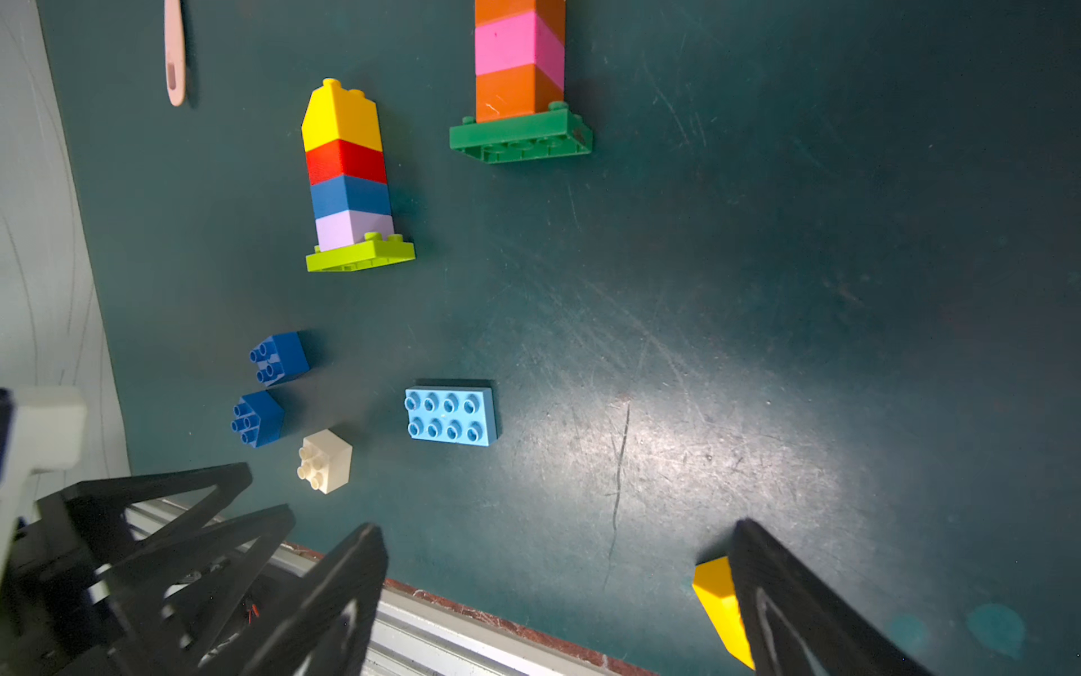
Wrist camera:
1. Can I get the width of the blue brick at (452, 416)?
About 3.2 centimetres.
